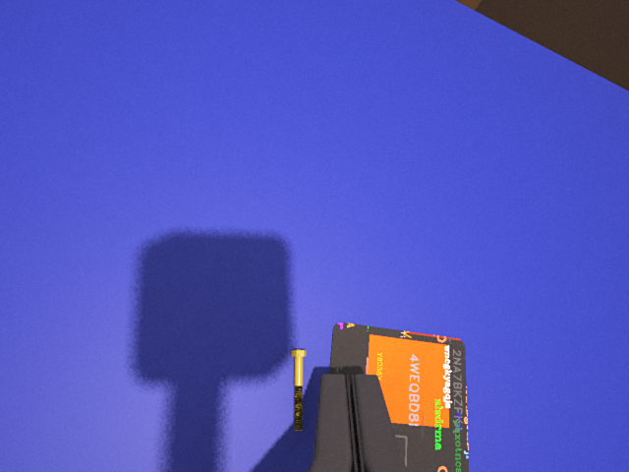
Query: Along the gripper's forward direction, how far do the fingertips have left to the card? Use cm.
Result: 1.4 centimeters
Query: Along the gripper's forward direction, how far do the fingertips have left to the bolt? Use cm.
Result: 0.5 centimeters
Query: Along the gripper's forward direction, how far do the fingertips have left to the spot at pixel column 551, row 60? Use cm.
Result: 14.6 centimeters
Query: Along the gripper's forward direction, how far do the fingertips have left to the spot at pixel column 193, row 286? Use cm.
Result: 2.2 centimeters
Query: Along the gripper's forward direction, how far do the fingertips have left to the spot at pixel column 104, row 146? Use cm.
Result: 4.8 centimeters
Query: What planar nudge makes the fingers point straight at the spot at pixel column 104, row 146? Use cm.
Result: left 9.0 centimeters / up 7.2 centimeters
Query: Test item: indicate whether the bolt is located left or right of the gripper.
Result: left
